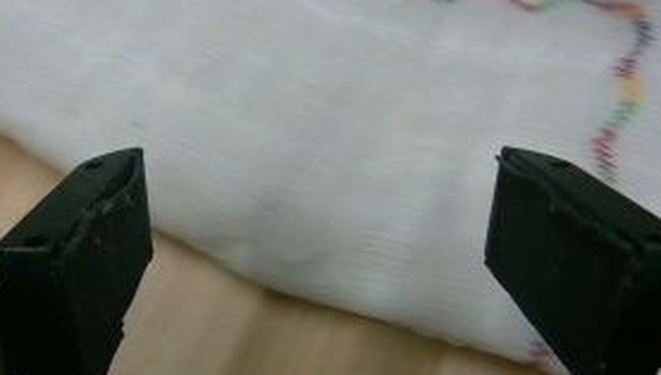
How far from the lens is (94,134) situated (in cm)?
14.8

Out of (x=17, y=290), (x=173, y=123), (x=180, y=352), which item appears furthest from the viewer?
(x=173, y=123)

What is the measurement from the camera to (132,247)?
0.285ft

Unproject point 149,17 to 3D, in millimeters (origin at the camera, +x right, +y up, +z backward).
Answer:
(-62, 58, -172)

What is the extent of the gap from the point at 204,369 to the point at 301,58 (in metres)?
0.10

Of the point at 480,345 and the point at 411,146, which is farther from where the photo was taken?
the point at 411,146

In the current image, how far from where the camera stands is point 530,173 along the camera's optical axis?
89 millimetres

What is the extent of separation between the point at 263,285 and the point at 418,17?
0.10 m

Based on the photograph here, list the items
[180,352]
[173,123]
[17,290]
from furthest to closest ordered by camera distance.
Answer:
[173,123]
[180,352]
[17,290]

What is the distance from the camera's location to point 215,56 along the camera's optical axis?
0.17m

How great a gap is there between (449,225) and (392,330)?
0.03 metres

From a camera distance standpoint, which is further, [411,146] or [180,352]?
[411,146]

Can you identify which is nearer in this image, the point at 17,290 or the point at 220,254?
the point at 17,290

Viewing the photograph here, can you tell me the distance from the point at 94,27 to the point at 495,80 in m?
0.13

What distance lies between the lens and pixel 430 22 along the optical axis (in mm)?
177

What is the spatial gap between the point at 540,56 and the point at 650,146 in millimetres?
42

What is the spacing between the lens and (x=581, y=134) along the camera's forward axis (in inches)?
6.25

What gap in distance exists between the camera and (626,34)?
0.18 metres

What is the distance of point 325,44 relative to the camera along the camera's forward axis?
6.72 inches

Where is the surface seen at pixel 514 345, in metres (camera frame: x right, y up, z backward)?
(0.044, -0.038, -0.129)

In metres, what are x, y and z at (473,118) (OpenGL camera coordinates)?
(0.042, 0.021, -0.160)

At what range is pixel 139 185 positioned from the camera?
0.297 ft

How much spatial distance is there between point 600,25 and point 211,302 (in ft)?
0.50
